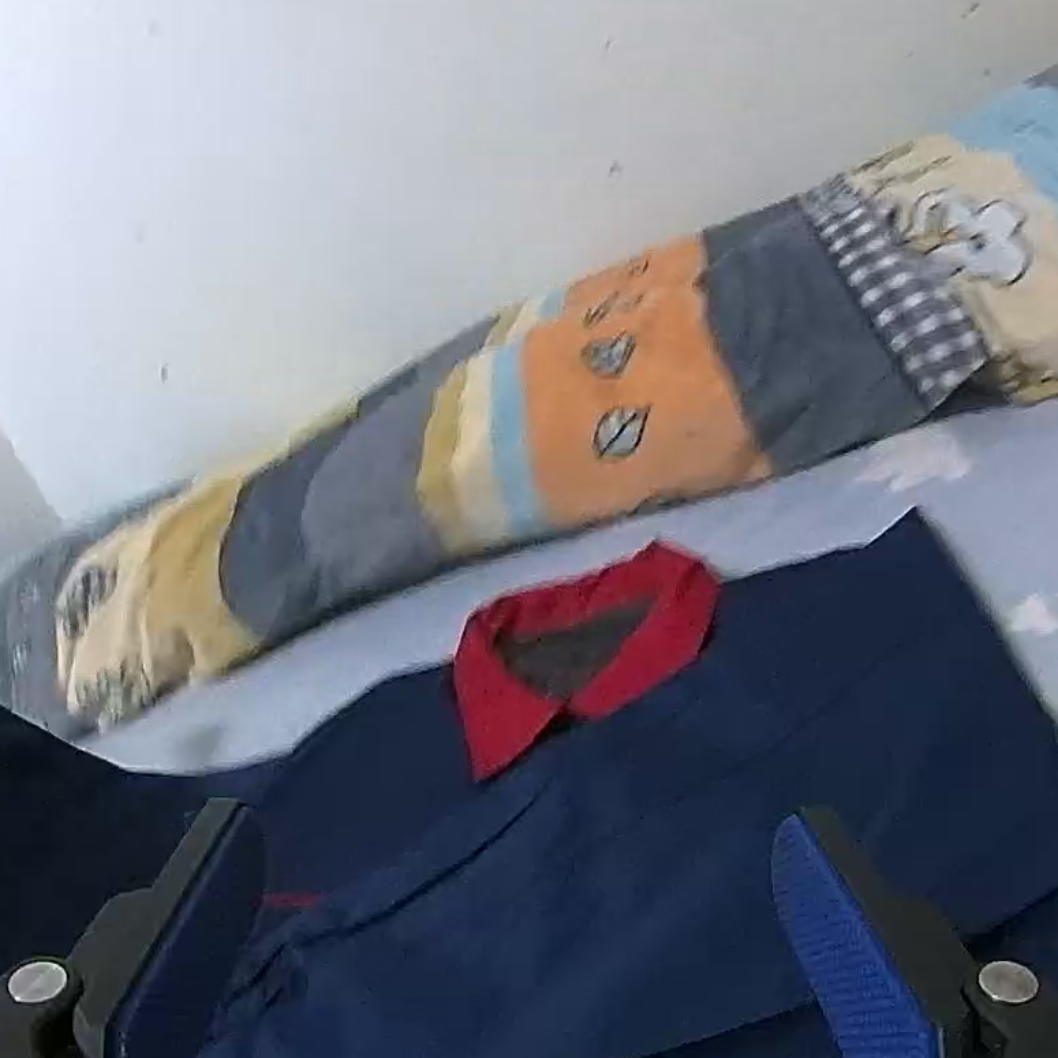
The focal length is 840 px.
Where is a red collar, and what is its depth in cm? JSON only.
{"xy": [586, 658], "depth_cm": 49.3}
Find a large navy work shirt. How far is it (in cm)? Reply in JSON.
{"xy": [695, 965], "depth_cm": 28.5}
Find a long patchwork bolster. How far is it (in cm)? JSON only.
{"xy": [765, 336], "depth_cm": 54.5}
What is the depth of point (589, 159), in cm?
96.1
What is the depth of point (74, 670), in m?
0.803
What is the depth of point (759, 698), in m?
0.399
